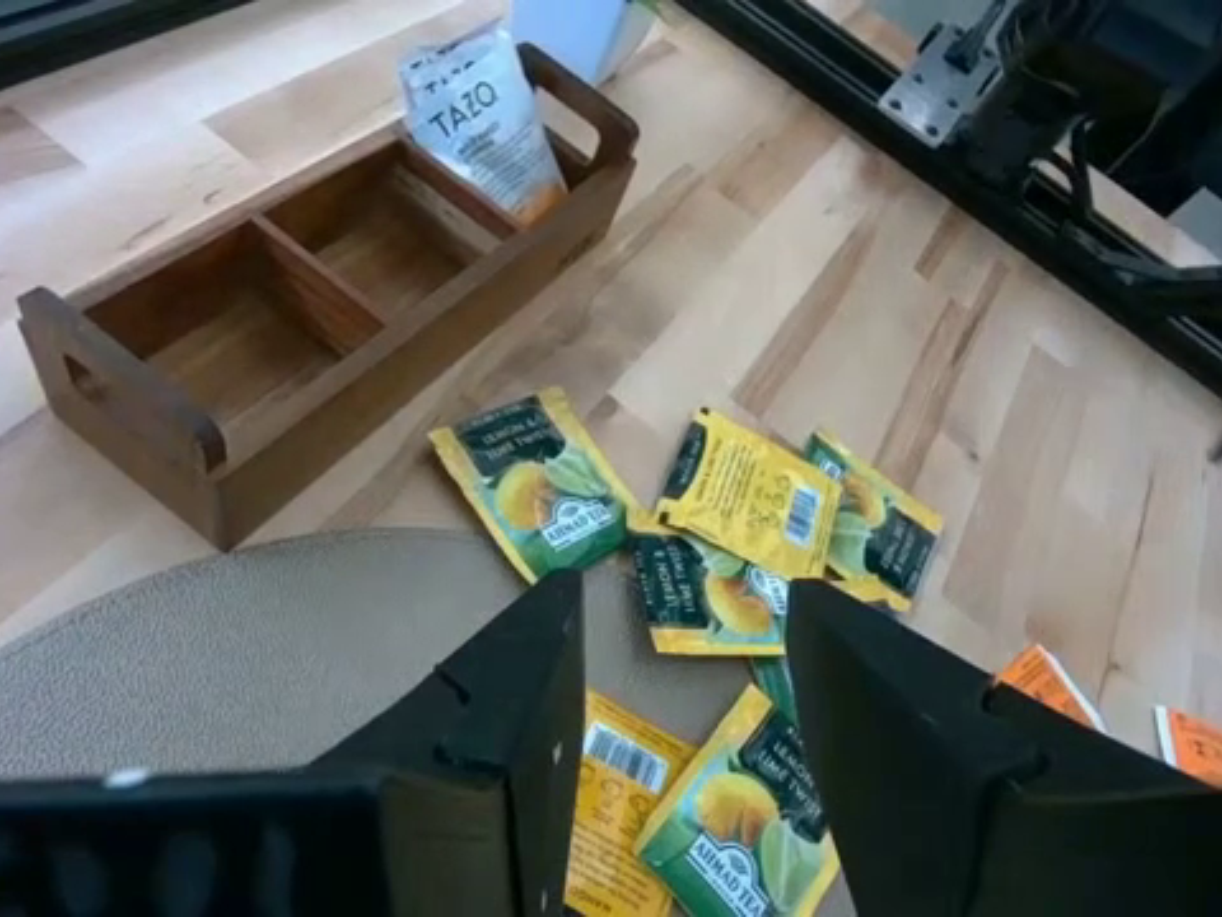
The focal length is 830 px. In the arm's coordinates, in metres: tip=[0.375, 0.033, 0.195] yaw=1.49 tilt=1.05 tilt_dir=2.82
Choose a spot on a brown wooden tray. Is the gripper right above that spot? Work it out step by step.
Brown wooden tray: pixel (227, 360)
Where the gripper would land: (423, 874)
Offset right in the picture: about -0.100 m
Offset up in the picture: about 0.162 m
Picture right, in the arm's axes = (cos(yaw), sin(yaw)) = (cos(1.49), sin(1.49)) = (0.081, 0.997)
Picture up, in the arm's axes = (-sin(yaw), cos(yaw)) = (-0.997, 0.081)
Move = offset right * picture right + offset up * picture up = -0.100 * (0.081, 0.997) + 0.162 * (-0.997, 0.081) = (-0.170, -0.087) m
Goal = tip + move = (0.375, 0.033) + (-0.170, -0.087) = (0.205, -0.054) m
Distance to move = sqrt((-0.170)^2 + (-0.087)^2) = 0.191 m
Lined up (within 0.02 m)? 0.191 >= 0.02, so no
